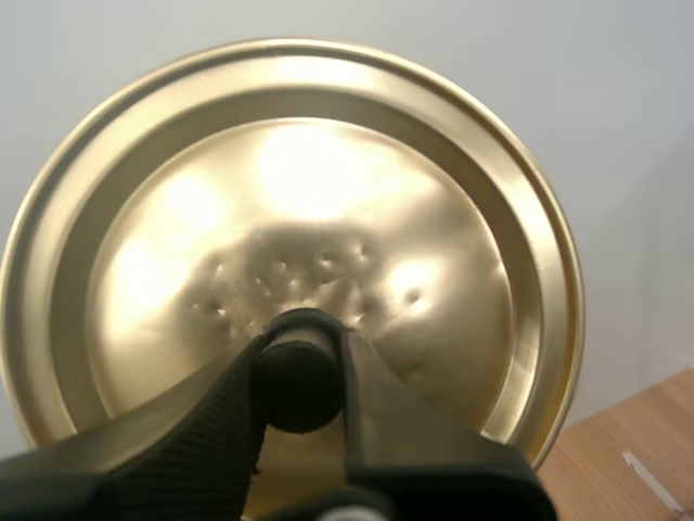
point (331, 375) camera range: 4.3 in
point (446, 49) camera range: 10.7 in
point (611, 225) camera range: 15.1 in
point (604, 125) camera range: 12.8 in
